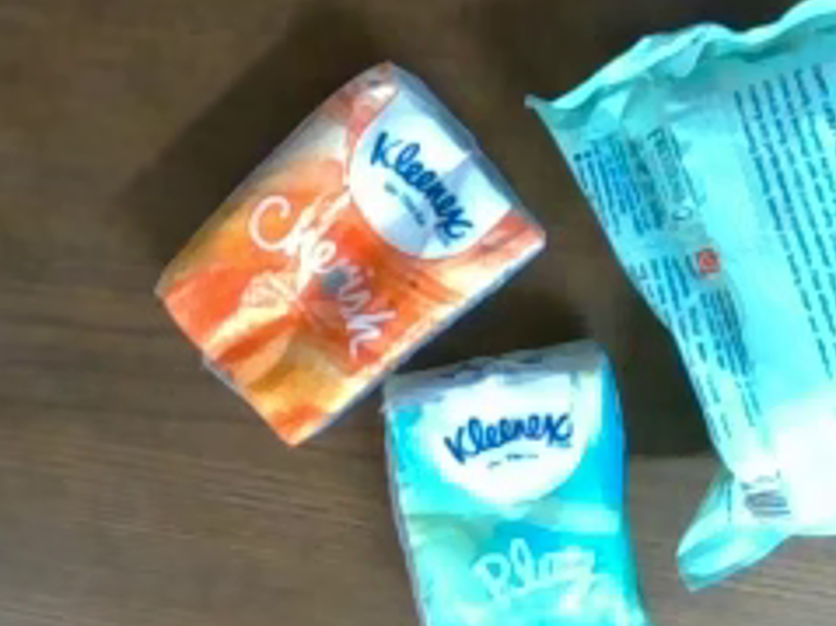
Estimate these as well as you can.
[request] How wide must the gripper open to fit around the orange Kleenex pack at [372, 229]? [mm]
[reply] My estimate is 52 mm.
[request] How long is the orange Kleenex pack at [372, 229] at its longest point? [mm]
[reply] 77 mm end to end.
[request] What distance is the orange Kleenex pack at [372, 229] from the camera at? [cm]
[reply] About 25.1 cm.
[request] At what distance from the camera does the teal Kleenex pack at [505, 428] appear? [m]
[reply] Its depth is about 0.251 m.
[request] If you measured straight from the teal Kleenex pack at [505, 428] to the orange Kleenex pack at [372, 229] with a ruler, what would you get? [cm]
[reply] About 5.3 cm apart.
